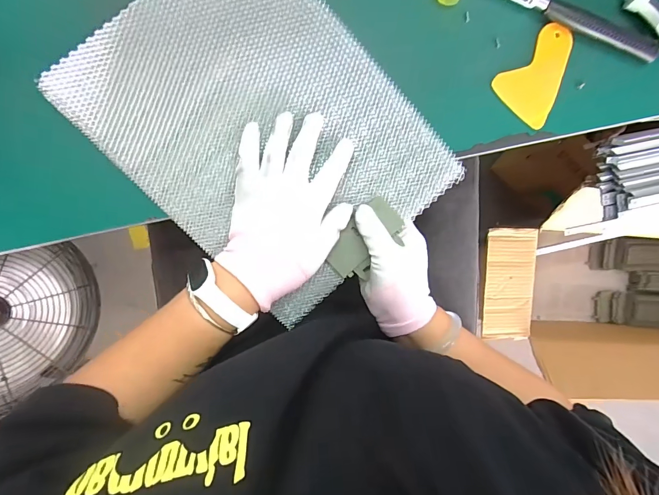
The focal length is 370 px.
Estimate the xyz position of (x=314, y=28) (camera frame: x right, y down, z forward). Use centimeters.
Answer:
(-1.4, -21.1, 35.5)

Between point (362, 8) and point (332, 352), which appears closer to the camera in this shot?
point (332, 352)

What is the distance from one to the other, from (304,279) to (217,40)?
24.2 cm

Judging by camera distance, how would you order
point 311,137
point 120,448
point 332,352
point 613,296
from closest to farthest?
1. point 120,448
2. point 332,352
3. point 311,137
4. point 613,296

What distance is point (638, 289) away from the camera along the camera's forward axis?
39.80 inches

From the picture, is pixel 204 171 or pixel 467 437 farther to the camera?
pixel 204 171

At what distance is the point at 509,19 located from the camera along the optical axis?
37.9cm

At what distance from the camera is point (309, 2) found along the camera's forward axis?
351 mm

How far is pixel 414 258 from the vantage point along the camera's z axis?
380mm

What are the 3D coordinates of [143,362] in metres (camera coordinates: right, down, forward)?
(-0.158, 0.097, 0.311)

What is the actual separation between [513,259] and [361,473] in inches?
26.61

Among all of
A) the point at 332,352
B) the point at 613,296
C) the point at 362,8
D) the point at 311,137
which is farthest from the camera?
the point at 613,296

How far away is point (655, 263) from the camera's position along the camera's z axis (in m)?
0.973

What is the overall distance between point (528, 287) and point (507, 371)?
0.500 m

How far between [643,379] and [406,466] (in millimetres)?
1282

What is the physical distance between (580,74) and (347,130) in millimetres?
283

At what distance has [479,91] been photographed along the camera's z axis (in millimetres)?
378

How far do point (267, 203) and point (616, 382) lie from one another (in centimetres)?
135.0

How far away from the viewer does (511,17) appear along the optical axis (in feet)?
1.242

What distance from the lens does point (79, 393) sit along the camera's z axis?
31.0cm

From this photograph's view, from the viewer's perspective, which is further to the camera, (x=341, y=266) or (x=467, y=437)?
(x=341, y=266)

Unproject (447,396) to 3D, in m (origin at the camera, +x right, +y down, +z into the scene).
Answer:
(0.085, 0.107, 0.266)

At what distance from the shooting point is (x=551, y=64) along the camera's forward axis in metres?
0.381
